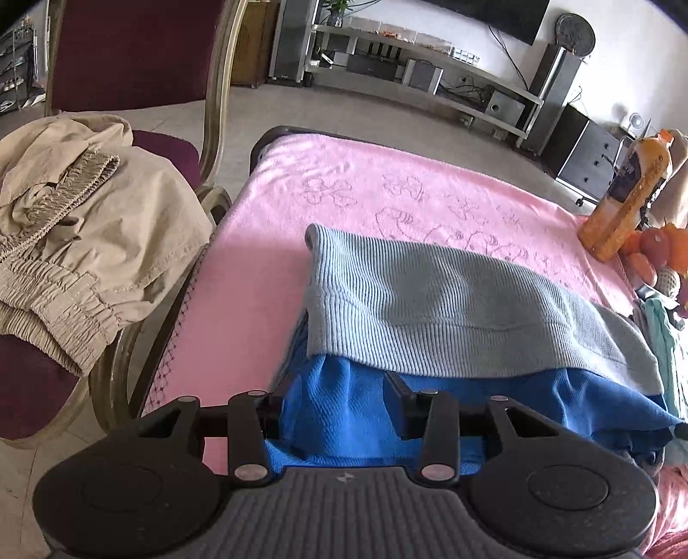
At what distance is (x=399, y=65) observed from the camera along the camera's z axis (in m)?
1.662

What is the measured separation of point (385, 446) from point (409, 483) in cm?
11.6

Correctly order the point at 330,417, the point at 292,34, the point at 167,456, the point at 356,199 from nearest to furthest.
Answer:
the point at 167,456 → the point at 330,417 → the point at 356,199 → the point at 292,34

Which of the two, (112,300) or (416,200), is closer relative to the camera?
(112,300)

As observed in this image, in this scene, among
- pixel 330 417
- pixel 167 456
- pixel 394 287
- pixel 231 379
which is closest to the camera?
pixel 167 456

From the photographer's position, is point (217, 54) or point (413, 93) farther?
point (413, 93)

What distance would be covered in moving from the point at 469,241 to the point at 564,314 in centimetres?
16.5

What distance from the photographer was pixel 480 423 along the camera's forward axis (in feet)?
0.290

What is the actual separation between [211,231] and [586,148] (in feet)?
8.098

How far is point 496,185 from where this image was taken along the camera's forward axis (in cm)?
48.3

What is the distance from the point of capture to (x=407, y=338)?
0.209 metres

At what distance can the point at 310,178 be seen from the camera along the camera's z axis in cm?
37.8

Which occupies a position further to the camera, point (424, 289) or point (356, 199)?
point (356, 199)

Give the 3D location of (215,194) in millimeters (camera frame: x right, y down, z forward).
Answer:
(-149, -123, 324)

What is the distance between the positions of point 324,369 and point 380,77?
2.186m

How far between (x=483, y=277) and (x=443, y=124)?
2.103m

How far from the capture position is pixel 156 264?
0.663ft

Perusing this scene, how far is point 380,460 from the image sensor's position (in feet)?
0.524

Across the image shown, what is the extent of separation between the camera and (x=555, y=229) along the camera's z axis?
1.536 feet

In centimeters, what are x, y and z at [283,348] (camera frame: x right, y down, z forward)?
(-4.6, 3.2, 22.8)

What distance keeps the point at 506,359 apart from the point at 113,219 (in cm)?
30.1

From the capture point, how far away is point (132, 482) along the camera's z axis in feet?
0.157

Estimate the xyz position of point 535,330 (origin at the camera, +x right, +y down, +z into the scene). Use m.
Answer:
(0.146, 0.021, 0.218)
